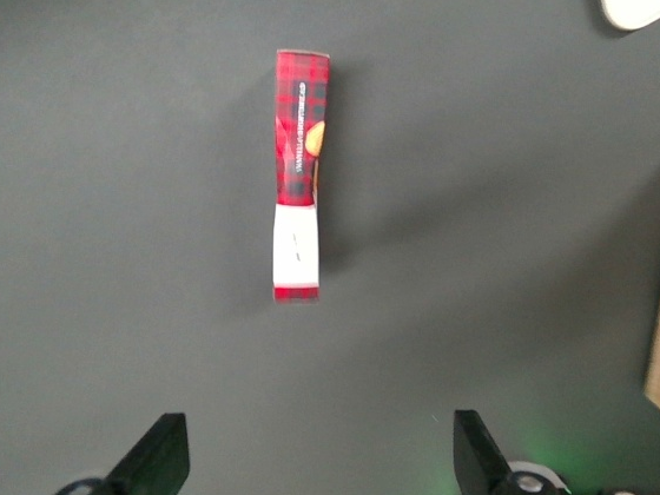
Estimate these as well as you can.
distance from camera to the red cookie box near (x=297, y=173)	37.4 centimeters.
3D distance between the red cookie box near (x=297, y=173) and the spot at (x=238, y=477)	44.3 centimeters.
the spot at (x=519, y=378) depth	58.6 centimeters.
